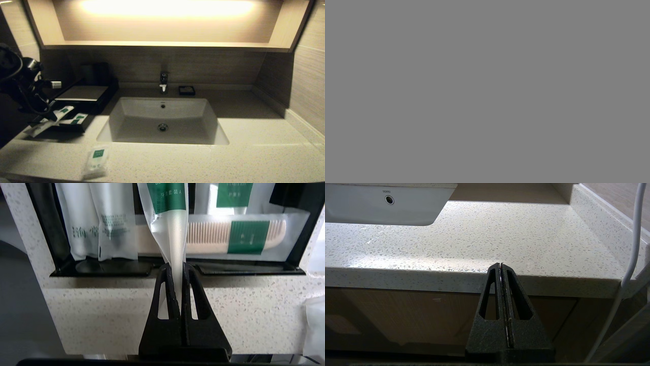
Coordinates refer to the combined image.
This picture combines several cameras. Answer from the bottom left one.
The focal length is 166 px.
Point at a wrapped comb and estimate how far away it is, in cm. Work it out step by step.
Pixel: (236, 237)
Edges: (247, 260), (247, 214)
Span in the image = 260 - 214 = 46 px
Actual span ~ 3.8 cm
Depth = focal length * actual span / span in the image = 166 * 3.8 / 46 = 13.7 cm
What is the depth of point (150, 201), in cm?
12.3
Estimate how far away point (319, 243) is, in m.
0.173
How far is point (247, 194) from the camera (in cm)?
13.5
